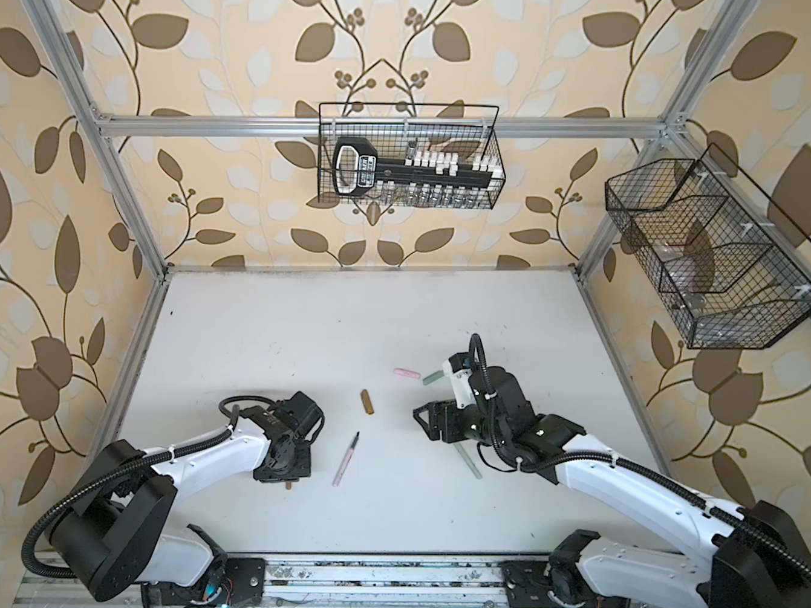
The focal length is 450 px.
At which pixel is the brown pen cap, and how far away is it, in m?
(368, 405), 0.961 m
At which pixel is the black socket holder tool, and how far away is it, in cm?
(418, 178), 85.5 cm
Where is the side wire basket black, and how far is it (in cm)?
(680, 219), 87.0 cm
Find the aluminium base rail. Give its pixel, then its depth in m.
(308, 600), 0.738 m
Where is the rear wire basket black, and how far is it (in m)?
(373, 154), 0.828 m
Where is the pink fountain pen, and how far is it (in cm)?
(345, 463), 88.3 cm
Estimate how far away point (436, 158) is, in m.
0.826
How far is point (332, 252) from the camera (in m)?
1.226
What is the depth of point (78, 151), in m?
0.925
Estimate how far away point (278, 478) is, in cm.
77.7
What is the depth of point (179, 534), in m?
0.606
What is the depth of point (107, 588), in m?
0.414
